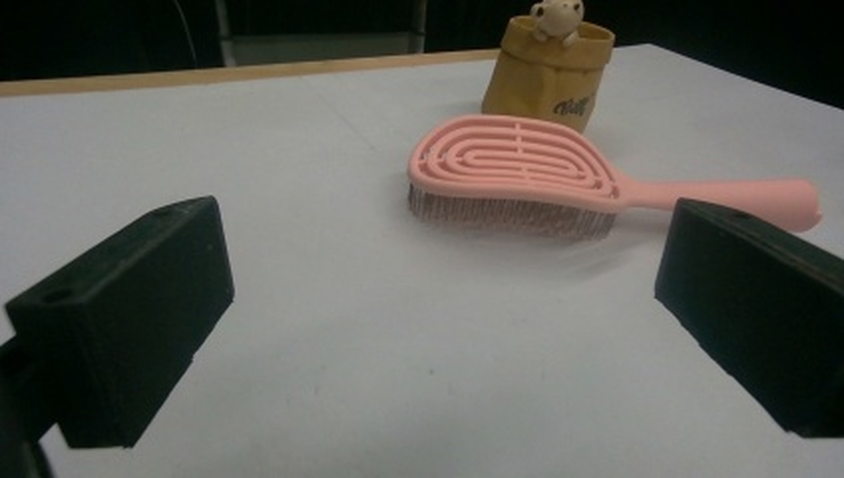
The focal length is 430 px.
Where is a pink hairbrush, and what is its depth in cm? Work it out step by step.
Pixel: (528, 174)
Edges: (411, 161), (816, 211)
Size in pixels = √((816 − 411)² + (211 − 161)²) = 408 px
Real size ≈ 22.1 cm
Depth = focal length × real size ÷ size in pixels = 430 × 22.1 ÷ 408 = 23.3 cm
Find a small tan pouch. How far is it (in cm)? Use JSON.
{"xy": [548, 76], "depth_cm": 28.8}
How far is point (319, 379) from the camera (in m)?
0.15
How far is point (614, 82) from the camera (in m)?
0.48
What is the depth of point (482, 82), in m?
0.43
